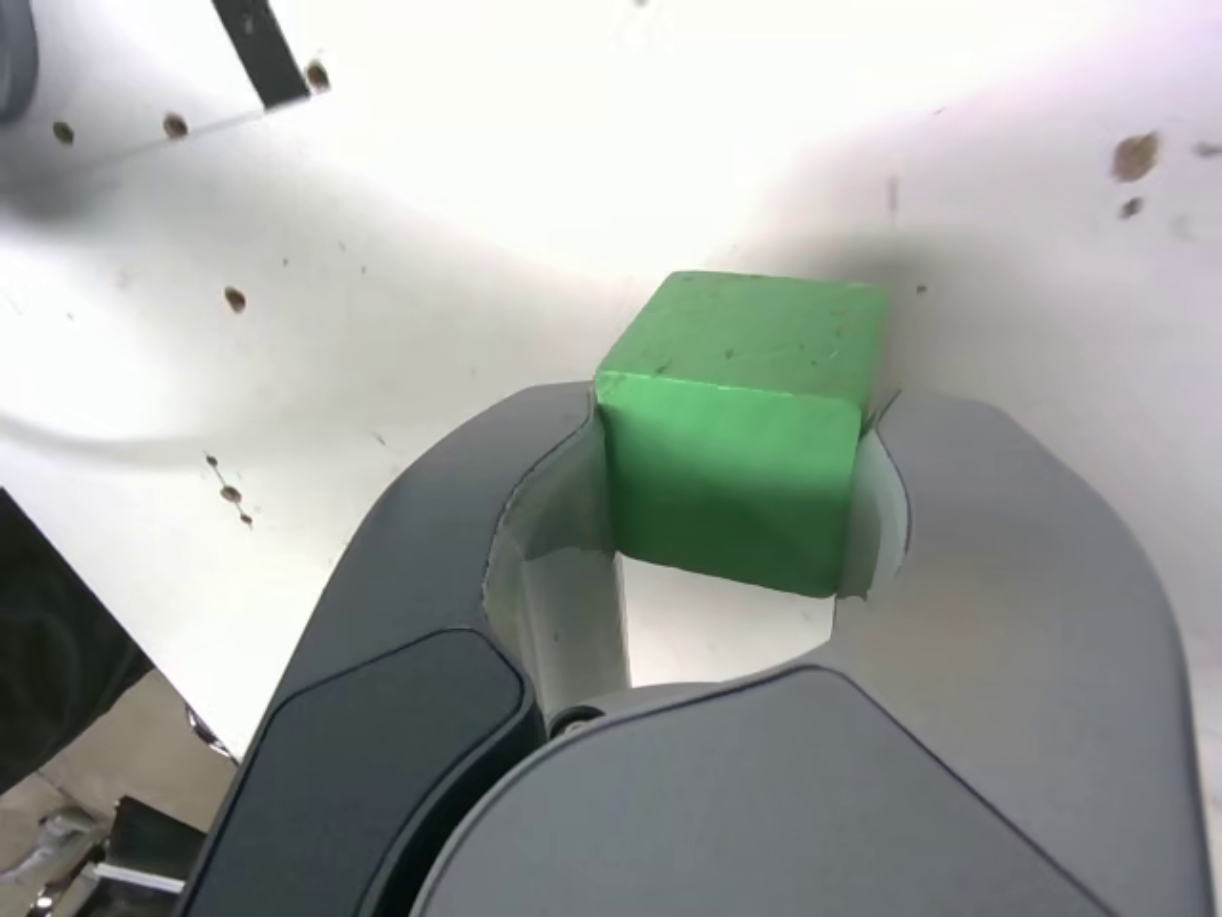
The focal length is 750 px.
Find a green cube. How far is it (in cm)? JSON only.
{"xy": [739, 430], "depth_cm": 10.7}
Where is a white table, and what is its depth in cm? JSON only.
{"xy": [573, 172], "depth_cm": 24.7}
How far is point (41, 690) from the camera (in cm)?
67.8
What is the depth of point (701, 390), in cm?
10.6
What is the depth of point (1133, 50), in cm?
19.5
